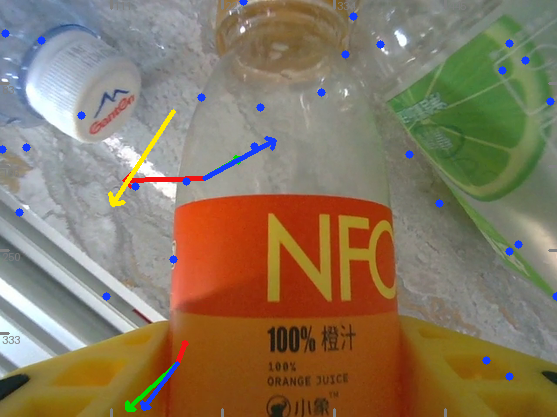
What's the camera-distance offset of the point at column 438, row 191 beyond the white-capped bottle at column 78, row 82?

3 cm

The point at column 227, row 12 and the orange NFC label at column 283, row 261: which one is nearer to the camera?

The orange NFC label at column 283, row 261

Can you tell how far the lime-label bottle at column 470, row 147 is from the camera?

8 cm

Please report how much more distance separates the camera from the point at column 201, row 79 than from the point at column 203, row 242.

6 cm

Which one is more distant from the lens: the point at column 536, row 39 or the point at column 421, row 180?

The point at column 421, row 180

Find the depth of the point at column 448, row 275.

14 cm

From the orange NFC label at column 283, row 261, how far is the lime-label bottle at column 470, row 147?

5 cm

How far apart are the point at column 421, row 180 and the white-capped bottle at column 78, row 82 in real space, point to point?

12 cm

